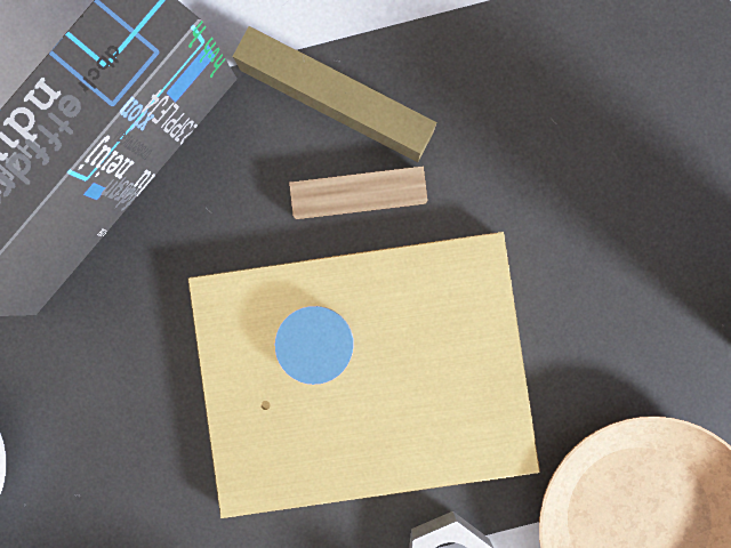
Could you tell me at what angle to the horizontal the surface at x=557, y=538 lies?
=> Approx. 43°.
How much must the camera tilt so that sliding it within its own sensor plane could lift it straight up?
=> Approx. 88°.
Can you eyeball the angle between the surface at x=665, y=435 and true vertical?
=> Approx. 44°.
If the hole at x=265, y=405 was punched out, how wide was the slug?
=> Approx. 0.4 cm.
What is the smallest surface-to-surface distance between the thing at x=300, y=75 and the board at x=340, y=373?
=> Approx. 4.2 cm.
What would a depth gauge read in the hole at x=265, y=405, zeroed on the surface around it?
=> Approx. 0.5 cm.
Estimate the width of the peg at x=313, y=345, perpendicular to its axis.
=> Approx. 3.6 cm.
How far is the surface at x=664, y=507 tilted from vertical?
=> Approx. 90°.
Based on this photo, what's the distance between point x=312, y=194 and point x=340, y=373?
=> Approx. 8.7 cm.
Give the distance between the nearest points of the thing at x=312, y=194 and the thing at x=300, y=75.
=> Approx. 0.5 cm.
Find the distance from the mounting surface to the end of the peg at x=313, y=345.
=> Approx. 1.4 cm.
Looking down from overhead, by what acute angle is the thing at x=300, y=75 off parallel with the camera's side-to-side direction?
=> Approx. 28°.
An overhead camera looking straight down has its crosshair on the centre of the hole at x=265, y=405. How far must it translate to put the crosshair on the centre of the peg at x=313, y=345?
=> Approx. 3.8 cm.
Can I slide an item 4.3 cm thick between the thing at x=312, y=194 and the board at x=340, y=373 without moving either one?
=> No.
